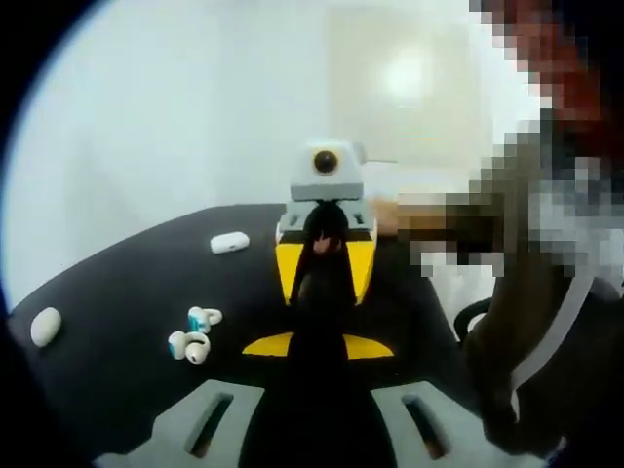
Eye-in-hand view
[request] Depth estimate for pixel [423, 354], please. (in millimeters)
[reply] Close to 105 mm.
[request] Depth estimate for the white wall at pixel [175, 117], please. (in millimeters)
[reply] Close to 492 mm.
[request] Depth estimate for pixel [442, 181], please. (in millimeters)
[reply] Close to 623 mm.
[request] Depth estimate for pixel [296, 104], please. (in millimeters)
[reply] Close to 622 mm.
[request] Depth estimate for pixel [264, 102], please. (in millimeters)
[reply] Close to 629 mm.
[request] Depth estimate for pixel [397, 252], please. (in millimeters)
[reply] Close to 267 mm.
